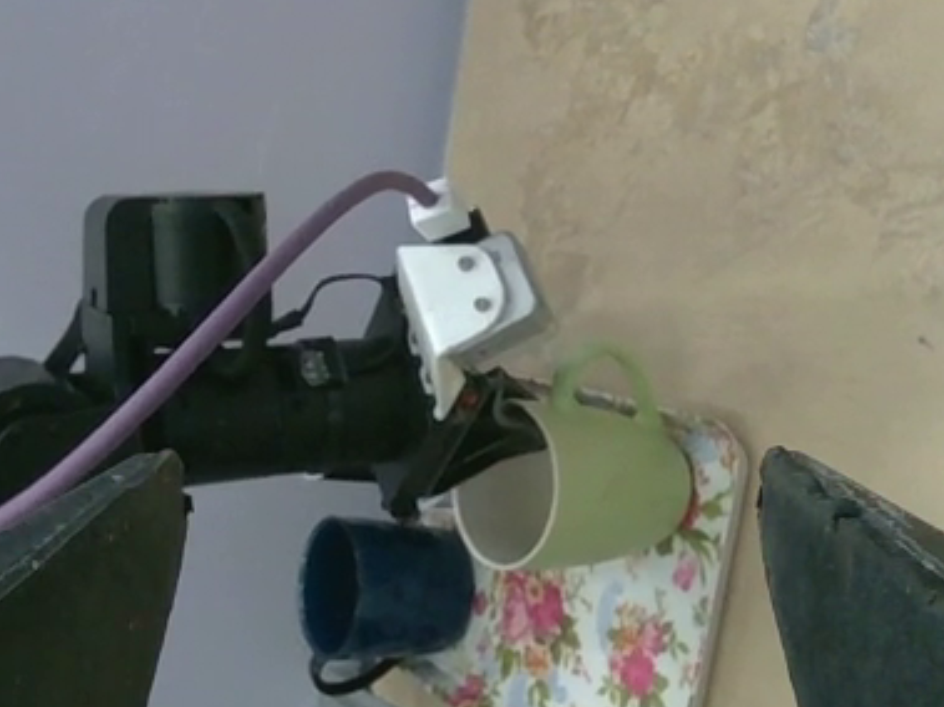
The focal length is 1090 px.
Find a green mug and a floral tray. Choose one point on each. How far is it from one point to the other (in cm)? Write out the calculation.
Green mug: pixel (581, 504), depth ≈ 50.2 cm
Floral tray: pixel (574, 665), depth ≈ 60.9 cm
Difference across the image ≈ 10.7 cm
Depth difference = 60.9 − 50.2 = 10.7 cm
Distance = √(difference across the image² + depth difference²) = √(10.7² + 10.7²) = 15.1 cm
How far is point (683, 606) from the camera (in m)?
0.547
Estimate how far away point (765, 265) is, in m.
0.542
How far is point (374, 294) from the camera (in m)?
0.855
